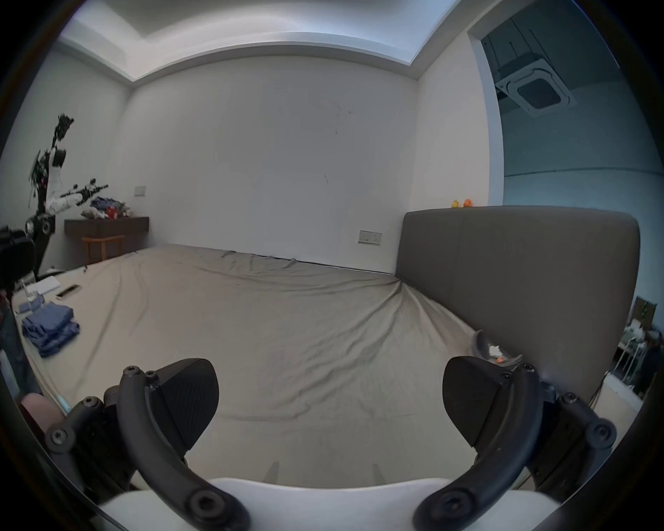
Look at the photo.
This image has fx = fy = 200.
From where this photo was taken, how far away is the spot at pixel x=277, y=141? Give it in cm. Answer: Looks like 131 centimeters.
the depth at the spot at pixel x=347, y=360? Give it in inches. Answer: Roughly 18 inches from the viewpoint.
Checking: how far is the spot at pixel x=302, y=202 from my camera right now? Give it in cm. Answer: Roughly 142 centimeters.
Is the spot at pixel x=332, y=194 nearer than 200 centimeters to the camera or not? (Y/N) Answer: Y
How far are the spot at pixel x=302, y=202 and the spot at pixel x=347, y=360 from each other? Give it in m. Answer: I'd say 1.22 meters.
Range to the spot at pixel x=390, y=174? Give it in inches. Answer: That's 56 inches.
